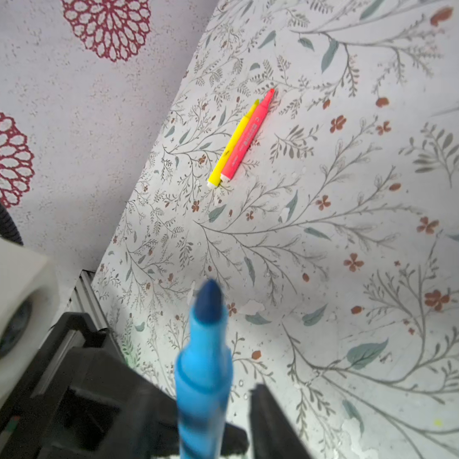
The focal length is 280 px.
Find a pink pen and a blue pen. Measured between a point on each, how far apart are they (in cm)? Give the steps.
Pink pen: pixel (262, 109), depth ≈ 35.1 cm
Blue pen: pixel (204, 366), depth ≈ 6.6 cm
Offset across the image ≈ 19.8 cm
Depth offset = 35.1 - 6.6 = 28.5 cm
Total distance = √(offset across the image² + depth offset²) = √(19.8² + 28.5²) = 34.7 cm
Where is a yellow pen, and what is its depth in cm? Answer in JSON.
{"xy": [212, 183], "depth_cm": 38.1}
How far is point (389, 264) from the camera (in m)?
0.210
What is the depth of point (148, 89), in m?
0.617
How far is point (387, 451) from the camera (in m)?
0.181
